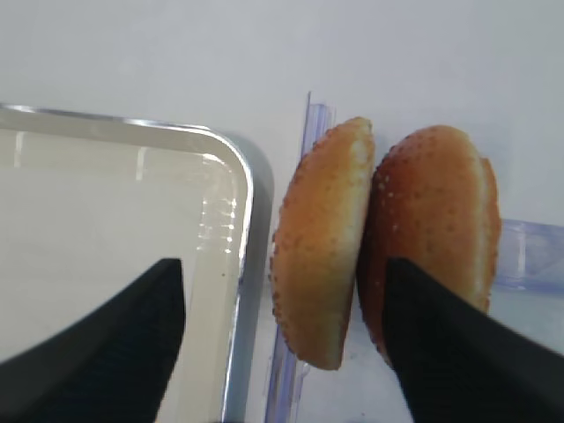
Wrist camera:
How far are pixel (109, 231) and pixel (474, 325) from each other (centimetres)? 19.3 centimetres
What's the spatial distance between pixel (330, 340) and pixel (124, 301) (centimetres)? 6.6 centimetres
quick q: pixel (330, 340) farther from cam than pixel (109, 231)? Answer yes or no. No
